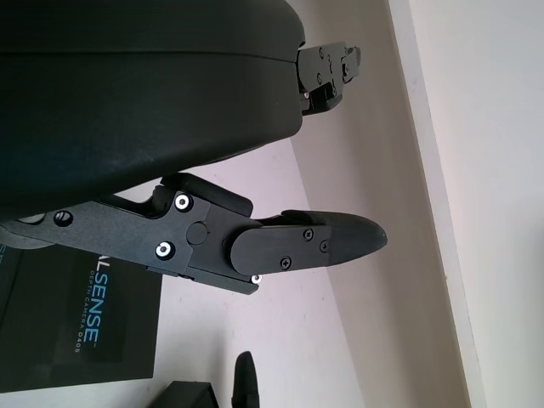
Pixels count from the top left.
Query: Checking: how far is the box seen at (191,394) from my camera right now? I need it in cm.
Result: 22.4 cm.
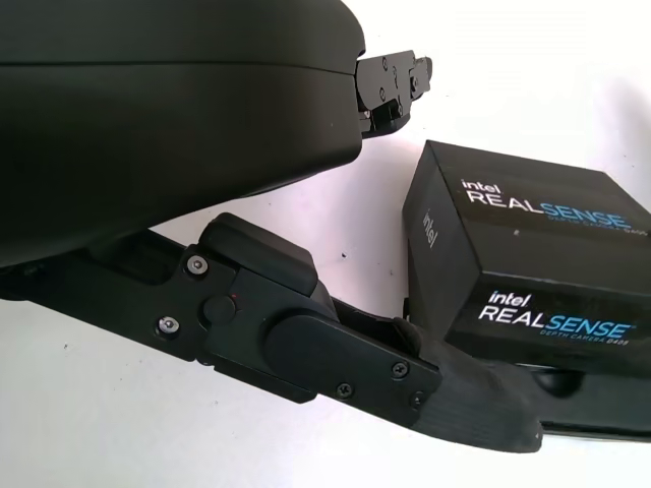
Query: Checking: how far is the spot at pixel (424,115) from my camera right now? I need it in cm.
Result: 23.7 cm.
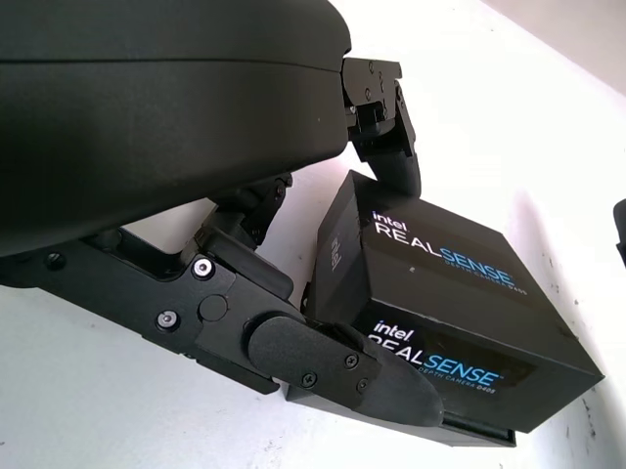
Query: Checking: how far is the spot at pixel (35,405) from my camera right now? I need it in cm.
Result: 12.8 cm.
